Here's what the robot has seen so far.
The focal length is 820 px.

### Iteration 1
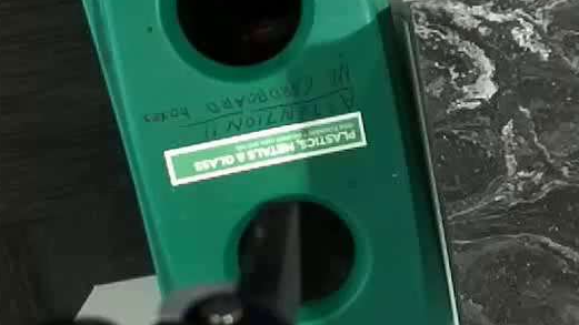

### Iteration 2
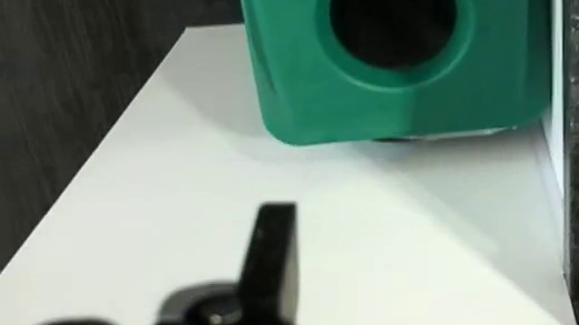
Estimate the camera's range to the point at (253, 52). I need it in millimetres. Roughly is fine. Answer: ~810 millimetres
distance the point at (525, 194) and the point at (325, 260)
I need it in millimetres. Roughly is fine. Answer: ~212 millimetres
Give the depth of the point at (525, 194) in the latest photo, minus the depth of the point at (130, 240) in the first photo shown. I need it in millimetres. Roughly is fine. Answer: -750 millimetres
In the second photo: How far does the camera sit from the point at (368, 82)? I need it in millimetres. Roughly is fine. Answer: ~803 millimetres
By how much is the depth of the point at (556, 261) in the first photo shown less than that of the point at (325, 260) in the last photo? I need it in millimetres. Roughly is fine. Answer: 112 millimetres
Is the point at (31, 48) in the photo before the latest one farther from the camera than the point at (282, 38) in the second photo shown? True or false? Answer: True
